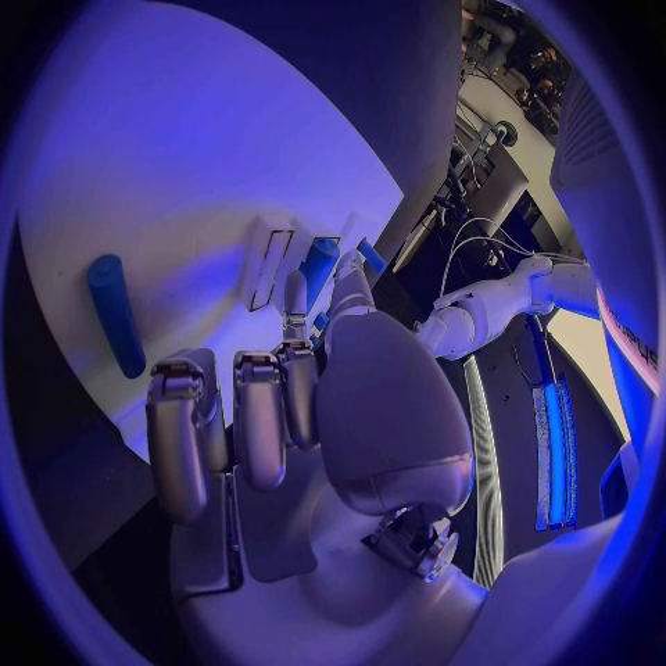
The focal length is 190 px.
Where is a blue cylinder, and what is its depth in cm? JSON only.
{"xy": [325, 253], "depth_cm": 12.5}
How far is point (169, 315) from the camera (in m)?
0.081
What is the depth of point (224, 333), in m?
0.136
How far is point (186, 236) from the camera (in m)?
0.066
